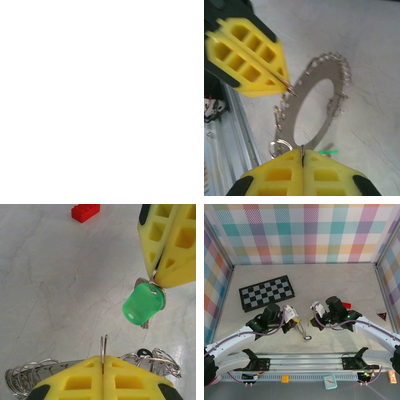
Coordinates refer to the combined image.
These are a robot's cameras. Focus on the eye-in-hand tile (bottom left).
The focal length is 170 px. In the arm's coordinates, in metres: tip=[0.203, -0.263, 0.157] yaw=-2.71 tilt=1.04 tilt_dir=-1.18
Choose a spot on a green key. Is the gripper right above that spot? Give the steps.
Green key: at (144, 307)
Where the gripper would land: (93, 392)
Offset right in the image ≈ 0.026 m
Offset up in the image ≈ 0.034 m
Image right, in the arm's axes = (cos(yaw), sin(yaw)) = (cos(-2.71), sin(-2.71)) = (-0.908, -0.418)
Image up, in the arm's axes = (-sin(yaw), cos(yaw)) = (0.418, -0.908)
Move = offset right · image right + offset up · image up = 0.026 · (-0.908, -0.418) + 0.034 · (0.418, -0.908) = (-0.009, -0.042) m
Goal = tip + move = (0.203, -0.263) + (-0.009, -0.042) = (0.194, -0.305) m
Length of the move = √((-0.009)² + (-0.042)²) = 0.043 m
Lined up (within 0.02 m)? 0.043 ≥ 0.02, so no
